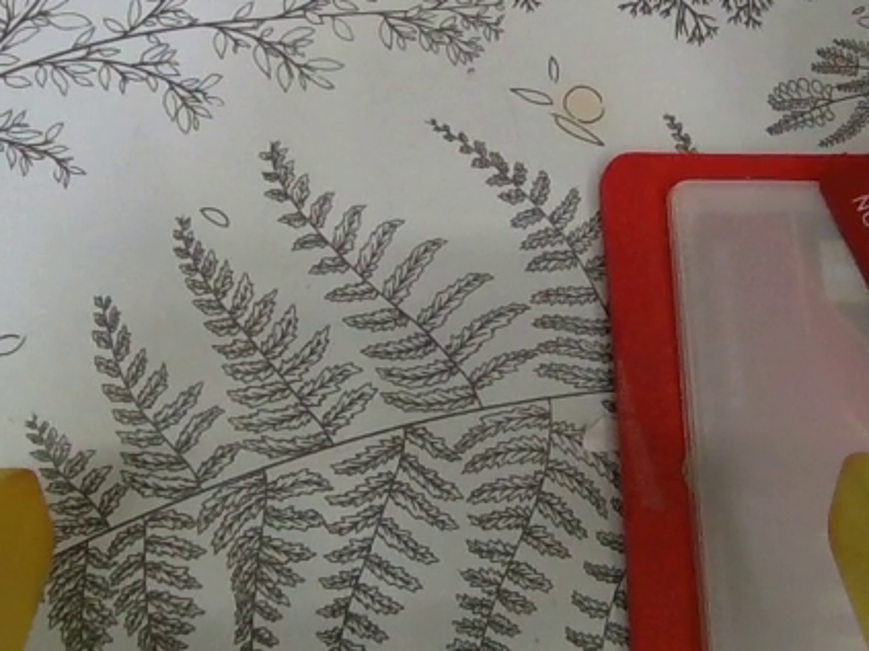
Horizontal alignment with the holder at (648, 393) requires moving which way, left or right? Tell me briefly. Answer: The answer is right.
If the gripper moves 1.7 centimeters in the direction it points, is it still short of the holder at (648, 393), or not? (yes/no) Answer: Yes.
